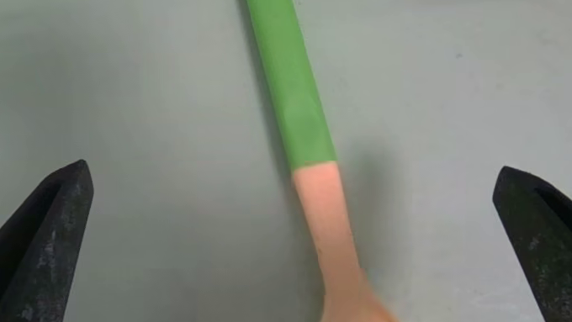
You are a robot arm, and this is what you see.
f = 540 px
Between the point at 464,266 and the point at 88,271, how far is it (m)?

It comes to 0.120 meters.

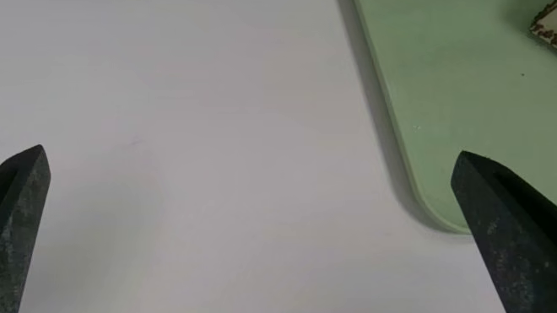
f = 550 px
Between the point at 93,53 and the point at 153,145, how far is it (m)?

It comes to 0.068 meters.

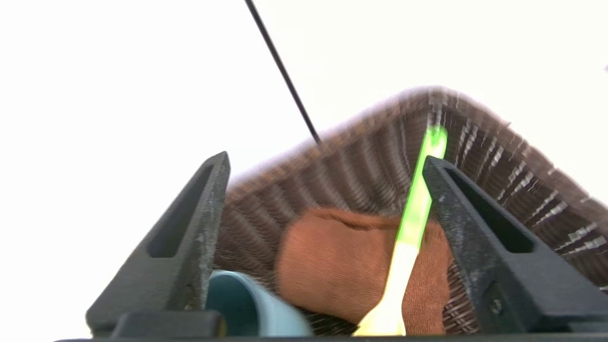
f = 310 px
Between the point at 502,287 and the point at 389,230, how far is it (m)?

It comes to 0.164 meters.

